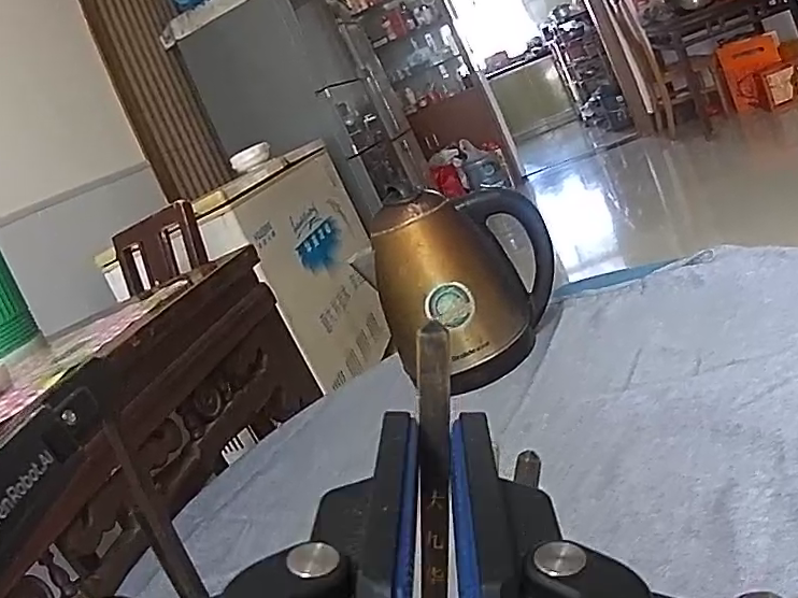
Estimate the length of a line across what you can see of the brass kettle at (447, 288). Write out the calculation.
Actual span ≈ 21.0 cm
Opposite edges: (386, 317), (550, 241)
Apparent span = √((550 - 386)² + (317 - 241)²) = 181 px
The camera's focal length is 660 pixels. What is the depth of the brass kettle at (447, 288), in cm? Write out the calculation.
Distance = focal length × actual span / apparent span = 660 × 21.0 / 181 = 76.6 cm
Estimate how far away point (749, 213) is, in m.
2.394
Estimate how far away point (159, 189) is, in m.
2.677
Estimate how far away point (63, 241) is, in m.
2.035
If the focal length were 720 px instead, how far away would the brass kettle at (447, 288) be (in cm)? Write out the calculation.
Distance = focal length × actual span / apparent span = 720 × 21.0 / 181 = 83.5 cm
